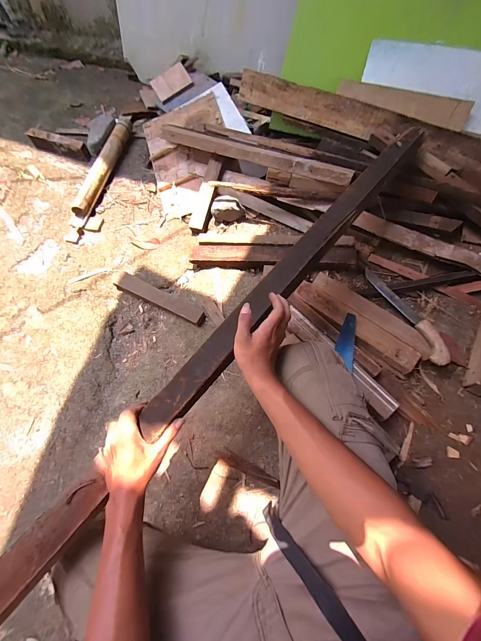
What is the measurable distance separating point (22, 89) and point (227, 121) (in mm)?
1235

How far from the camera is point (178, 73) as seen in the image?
3.941 ft

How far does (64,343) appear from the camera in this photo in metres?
0.875

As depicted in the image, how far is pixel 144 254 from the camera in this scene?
101.4cm

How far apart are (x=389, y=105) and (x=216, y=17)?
87.6cm

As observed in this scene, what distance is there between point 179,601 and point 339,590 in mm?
229

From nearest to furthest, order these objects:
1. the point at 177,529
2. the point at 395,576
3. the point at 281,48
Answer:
the point at 395,576, the point at 177,529, the point at 281,48

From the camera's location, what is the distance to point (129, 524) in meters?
0.377

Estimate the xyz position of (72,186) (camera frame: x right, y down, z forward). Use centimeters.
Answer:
(-71.2, -57.1, 117.8)

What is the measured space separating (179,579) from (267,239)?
86.2 centimetres

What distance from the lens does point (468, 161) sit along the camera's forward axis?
0.933 m

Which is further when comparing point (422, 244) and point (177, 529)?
point (422, 244)

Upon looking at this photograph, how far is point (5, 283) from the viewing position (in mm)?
973

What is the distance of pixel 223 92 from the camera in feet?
3.766

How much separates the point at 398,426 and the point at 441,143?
940 mm

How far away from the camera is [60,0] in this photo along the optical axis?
145.5 cm

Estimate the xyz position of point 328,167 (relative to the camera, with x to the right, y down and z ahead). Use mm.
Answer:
(287, -499, 902)

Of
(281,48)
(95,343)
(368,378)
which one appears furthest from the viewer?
(281,48)

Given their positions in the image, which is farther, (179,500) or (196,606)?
(179,500)

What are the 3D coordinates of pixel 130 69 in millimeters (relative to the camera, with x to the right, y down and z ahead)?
(-604, -1380, 1520)

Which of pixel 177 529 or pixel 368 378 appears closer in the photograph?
pixel 177 529

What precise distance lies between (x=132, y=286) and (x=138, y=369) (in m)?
0.276

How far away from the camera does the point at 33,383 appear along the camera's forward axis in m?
0.817
